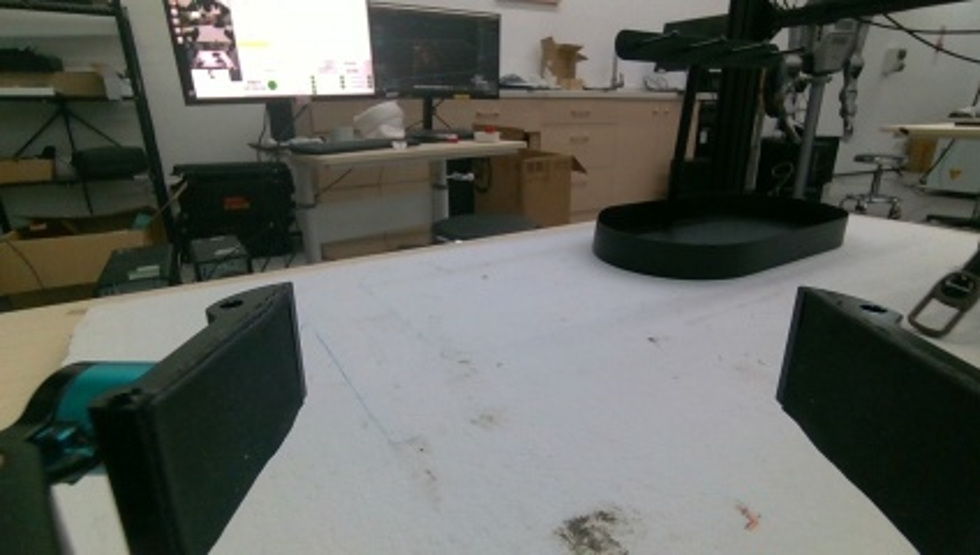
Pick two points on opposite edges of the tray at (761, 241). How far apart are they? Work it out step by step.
True span ≈ 25.6 cm
Opposite edges: (592, 245), (844, 229)
Apparent span = √((844 - 592)² + (245 - 229)²) = 253 px
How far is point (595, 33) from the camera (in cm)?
282.9
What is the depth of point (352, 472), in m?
0.200
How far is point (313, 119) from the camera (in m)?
1.916
